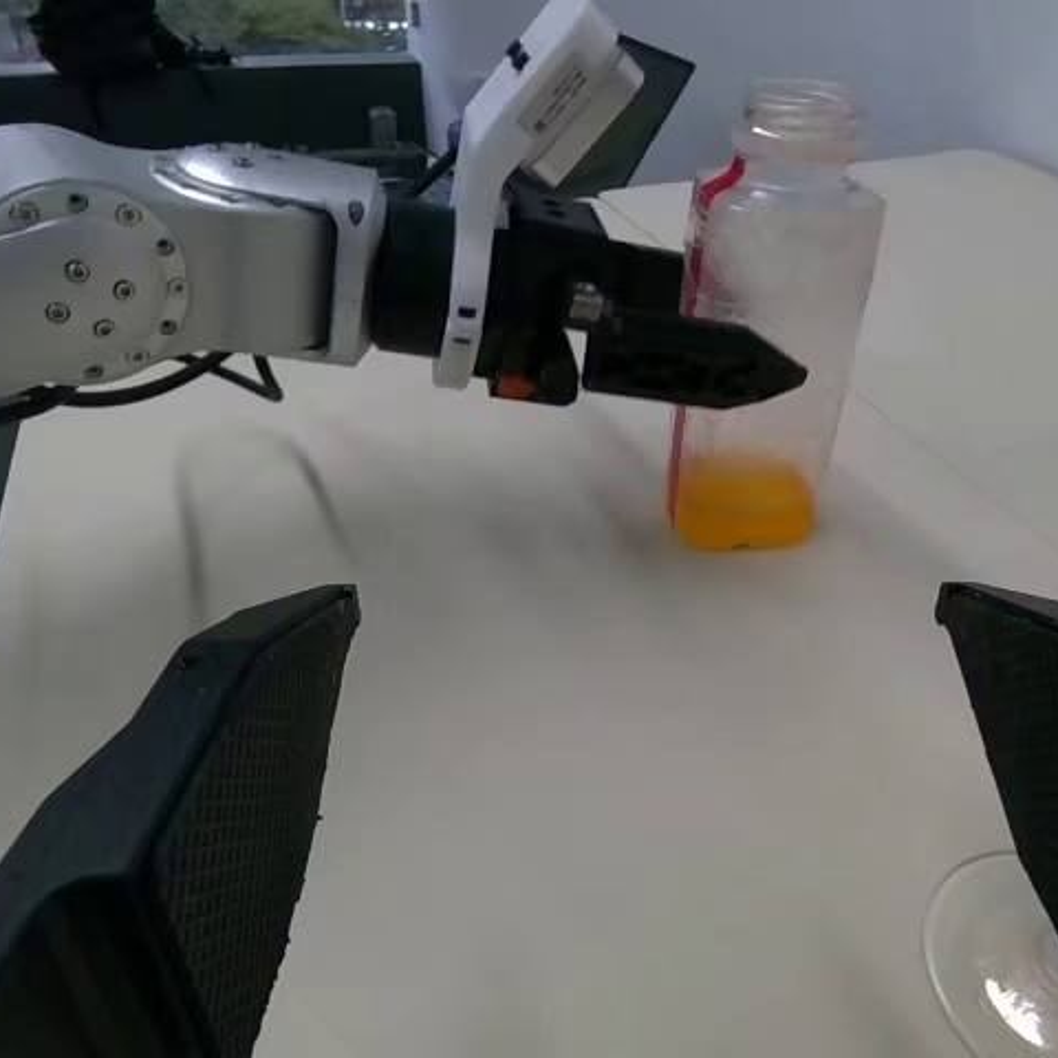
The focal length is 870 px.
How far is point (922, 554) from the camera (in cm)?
33.3
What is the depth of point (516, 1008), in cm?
20.1
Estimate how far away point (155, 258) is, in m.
0.233
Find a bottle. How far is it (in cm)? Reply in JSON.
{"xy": [768, 265], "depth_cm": 26.9}
